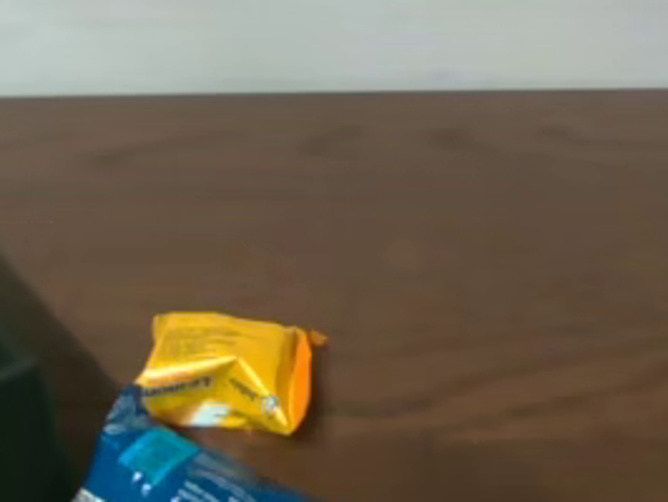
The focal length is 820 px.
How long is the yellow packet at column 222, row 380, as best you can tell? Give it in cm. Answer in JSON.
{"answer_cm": 6.2}
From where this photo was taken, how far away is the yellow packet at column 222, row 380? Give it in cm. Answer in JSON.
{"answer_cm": 30.8}
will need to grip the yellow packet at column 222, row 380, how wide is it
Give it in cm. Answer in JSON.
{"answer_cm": 4.1}
